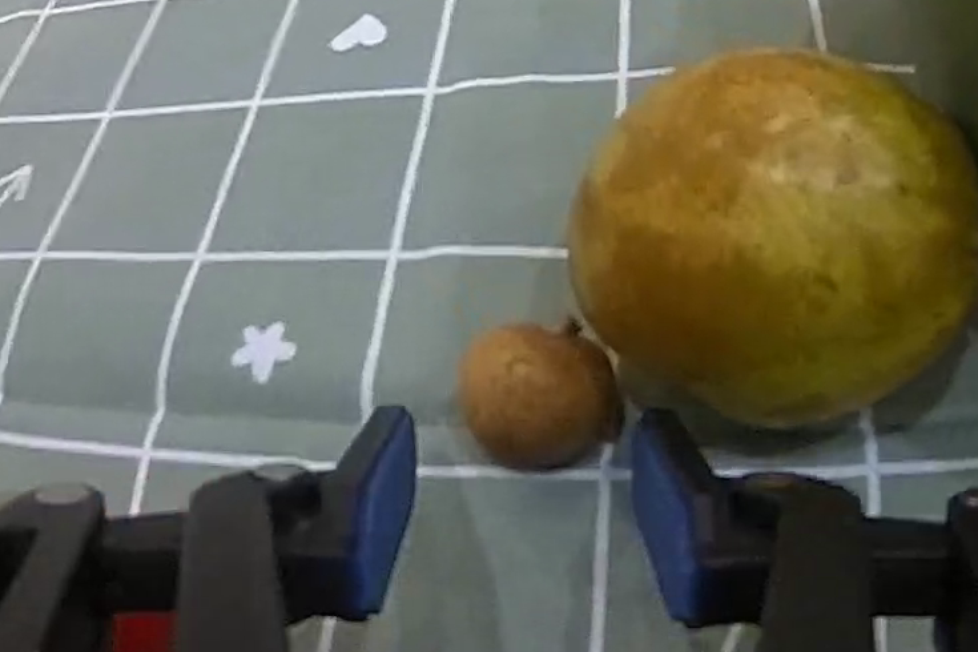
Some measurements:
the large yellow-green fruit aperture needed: 6.6 centimetres
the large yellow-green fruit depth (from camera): 13.6 centimetres
